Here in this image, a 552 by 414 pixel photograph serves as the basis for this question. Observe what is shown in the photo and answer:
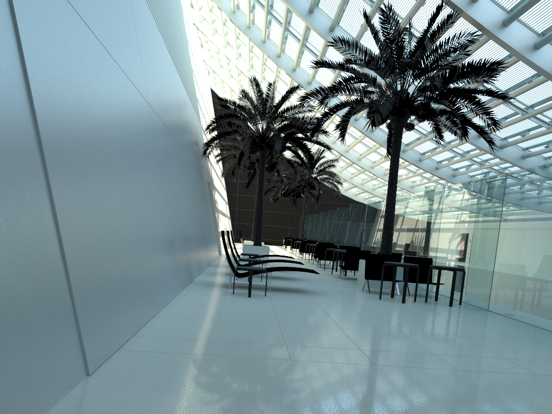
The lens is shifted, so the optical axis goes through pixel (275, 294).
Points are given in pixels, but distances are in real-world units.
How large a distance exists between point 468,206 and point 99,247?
8598mm

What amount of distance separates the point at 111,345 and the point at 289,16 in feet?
62.3

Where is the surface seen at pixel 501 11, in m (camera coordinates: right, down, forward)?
(5.37, -6.76, 11.20)

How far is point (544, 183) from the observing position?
25.4ft

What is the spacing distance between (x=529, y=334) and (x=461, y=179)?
19.0 meters

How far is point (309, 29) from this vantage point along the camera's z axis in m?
18.3

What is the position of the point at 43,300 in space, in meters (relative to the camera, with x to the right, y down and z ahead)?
(-1.51, 0.04, 3.06)

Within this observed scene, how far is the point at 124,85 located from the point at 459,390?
18.6 ft

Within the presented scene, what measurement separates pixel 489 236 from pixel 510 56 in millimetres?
6971

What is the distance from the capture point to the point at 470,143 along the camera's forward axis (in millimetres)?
17768

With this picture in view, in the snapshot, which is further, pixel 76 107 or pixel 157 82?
pixel 157 82

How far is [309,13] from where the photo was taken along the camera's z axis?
16.7 m

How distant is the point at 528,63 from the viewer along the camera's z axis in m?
11.6

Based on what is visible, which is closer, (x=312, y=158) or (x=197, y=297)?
(x=197, y=297)

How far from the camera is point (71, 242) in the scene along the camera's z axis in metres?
3.62

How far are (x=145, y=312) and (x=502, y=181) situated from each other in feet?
23.3

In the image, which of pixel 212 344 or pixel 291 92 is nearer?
pixel 212 344

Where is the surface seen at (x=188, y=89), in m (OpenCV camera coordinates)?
(-3.17, -7.48, 17.12)

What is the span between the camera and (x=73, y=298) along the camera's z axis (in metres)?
3.51

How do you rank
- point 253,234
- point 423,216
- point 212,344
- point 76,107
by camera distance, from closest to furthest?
point 76,107, point 212,344, point 423,216, point 253,234

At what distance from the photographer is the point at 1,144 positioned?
2806 mm

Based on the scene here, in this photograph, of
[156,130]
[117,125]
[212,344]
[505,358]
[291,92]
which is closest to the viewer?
[212,344]

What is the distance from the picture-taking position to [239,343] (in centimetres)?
499
